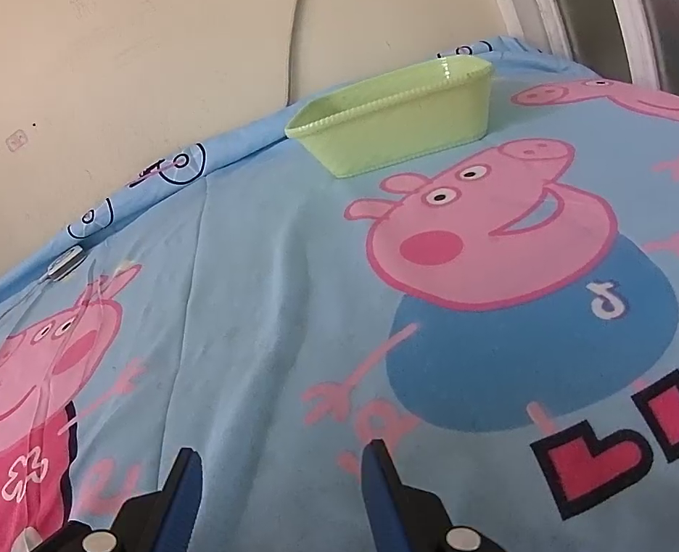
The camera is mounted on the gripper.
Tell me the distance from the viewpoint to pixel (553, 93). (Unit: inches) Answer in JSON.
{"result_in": 13.9}
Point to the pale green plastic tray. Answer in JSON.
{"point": [392, 132]}
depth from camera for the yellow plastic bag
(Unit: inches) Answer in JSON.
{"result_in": null}
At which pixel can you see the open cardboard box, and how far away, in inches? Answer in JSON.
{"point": null, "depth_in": null}
